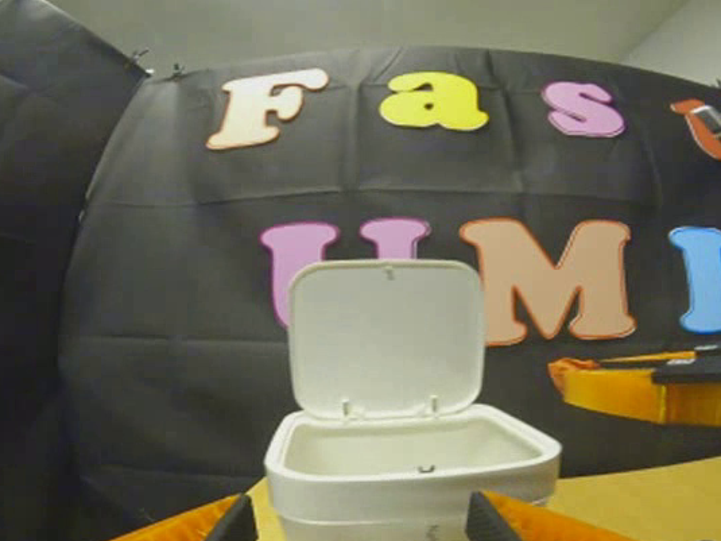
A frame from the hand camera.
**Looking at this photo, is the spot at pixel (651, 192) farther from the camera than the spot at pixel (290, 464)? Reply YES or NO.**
YES

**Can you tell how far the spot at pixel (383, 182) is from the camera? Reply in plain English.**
Close to 79.8 centimetres.

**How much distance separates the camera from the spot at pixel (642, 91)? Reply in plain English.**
Roughly 76.7 centimetres.

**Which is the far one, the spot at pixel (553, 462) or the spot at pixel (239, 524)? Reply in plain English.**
It's the spot at pixel (553, 462).

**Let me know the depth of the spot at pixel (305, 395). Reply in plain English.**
Roughly 40.1 centimetres from the viewpoint.

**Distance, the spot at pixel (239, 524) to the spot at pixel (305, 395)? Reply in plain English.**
Around 29.2 centimetres.

